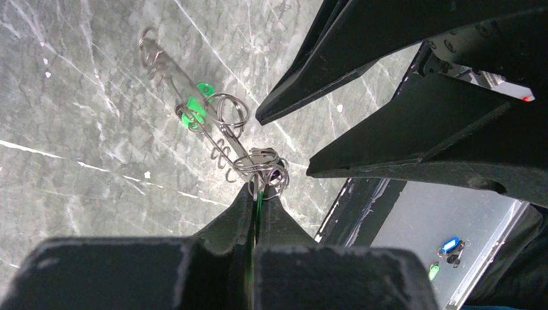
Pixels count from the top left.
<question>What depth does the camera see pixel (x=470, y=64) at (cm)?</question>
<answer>Close to 10.8cm.</answer>
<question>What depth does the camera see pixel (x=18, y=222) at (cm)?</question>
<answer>Close to 26.1cm.</answer>
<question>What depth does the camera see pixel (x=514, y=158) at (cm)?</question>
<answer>Close to 7.4cm.</answer>
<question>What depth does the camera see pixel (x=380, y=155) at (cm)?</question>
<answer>Close to 11.1cm.</answer>
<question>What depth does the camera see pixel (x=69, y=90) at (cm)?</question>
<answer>Close to 24.3cm.</answer>
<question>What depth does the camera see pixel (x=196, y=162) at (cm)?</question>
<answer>Close to 31.0cm.</answer>
